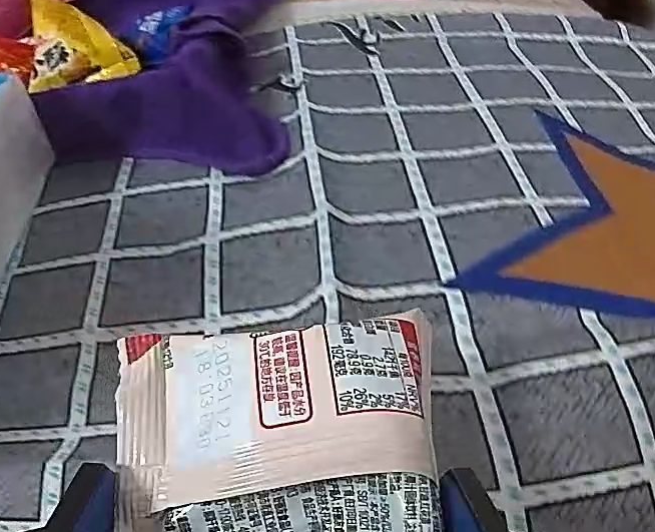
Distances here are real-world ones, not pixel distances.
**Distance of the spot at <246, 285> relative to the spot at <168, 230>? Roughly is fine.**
46 mm

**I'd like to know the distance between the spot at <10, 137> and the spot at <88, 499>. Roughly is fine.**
189 mm

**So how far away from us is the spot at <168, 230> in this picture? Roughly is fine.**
231 mm

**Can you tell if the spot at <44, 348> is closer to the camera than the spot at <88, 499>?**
nope

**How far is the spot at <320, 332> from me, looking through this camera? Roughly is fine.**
118 mm

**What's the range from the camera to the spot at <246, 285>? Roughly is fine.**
207 mm

